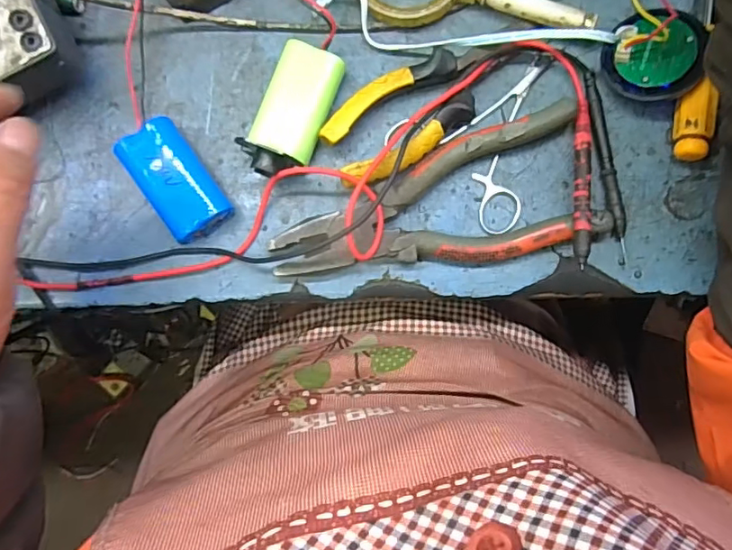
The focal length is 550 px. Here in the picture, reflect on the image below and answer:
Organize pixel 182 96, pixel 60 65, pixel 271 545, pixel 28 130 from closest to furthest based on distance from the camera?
pixel 271 545
pixel 28 130
pixel 60 65
pixel 182 96

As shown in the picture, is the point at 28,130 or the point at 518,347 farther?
the point at 518,347

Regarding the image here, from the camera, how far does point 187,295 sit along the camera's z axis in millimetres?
336

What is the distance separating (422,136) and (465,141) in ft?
0.084

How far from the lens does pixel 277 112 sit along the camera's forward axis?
12.50 inches

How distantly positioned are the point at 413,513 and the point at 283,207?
201 millimetres

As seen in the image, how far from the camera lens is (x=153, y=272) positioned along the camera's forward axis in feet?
1.098

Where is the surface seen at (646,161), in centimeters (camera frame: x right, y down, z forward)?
(17.1, -6.9, 32.2)

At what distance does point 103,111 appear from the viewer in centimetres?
34.5

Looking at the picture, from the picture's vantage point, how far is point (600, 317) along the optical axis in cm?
54.5

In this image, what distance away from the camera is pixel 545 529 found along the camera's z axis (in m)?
0.166

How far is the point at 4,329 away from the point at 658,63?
350 mm

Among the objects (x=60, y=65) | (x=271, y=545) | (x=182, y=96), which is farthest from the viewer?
(x=182, y=96)

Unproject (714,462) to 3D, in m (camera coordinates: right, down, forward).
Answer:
(0.211, 0.114, 0.316)

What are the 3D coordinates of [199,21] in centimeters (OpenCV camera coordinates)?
(-9.9, -15.2, 34.1)

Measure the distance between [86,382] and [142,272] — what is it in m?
0.916

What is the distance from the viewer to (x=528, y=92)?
32.9cm

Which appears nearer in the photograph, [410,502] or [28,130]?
[410,502]

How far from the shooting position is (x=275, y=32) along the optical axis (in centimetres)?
34.1

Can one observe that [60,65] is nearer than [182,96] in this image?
Yes

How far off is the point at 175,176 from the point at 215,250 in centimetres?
4.7

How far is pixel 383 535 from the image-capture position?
0.184 meters

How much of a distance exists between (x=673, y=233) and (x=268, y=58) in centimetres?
26.9
